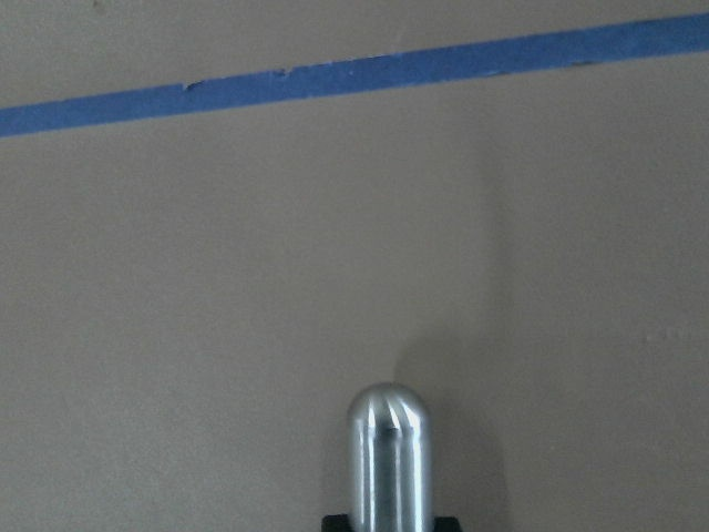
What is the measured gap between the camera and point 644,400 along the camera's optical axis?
0.152m

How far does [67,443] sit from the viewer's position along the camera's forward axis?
19.4 centimetres

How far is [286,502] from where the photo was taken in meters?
0.178

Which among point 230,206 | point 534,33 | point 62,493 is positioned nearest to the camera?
point 534,33

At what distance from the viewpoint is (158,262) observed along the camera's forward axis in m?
0.177

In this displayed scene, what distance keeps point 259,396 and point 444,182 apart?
94mm

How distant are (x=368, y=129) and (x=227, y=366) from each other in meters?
0.092

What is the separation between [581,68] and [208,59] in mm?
113

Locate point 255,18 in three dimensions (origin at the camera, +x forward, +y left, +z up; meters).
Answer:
(0.161, 0.031, 0.078)

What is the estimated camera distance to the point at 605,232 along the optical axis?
0.488ft

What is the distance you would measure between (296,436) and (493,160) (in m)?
0.110

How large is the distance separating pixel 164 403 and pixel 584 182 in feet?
0.513

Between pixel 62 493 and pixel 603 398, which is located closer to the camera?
pixel 603 398

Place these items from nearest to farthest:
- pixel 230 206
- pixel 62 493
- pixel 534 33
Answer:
pixel 534 33, pixel 230 206, pixel 62 493

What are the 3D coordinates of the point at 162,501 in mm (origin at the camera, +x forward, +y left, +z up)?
(188, 71, -85)

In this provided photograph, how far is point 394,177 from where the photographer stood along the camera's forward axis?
15.9cm

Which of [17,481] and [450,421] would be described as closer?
[450,421]

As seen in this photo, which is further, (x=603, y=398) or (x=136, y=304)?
(x=136, y=304)

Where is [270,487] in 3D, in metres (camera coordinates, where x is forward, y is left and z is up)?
(0.179, 0.029, -0.076)

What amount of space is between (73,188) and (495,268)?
0.479ft

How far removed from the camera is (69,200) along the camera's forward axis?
0.181m

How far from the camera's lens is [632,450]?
155mm

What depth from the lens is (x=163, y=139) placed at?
0.172 meters
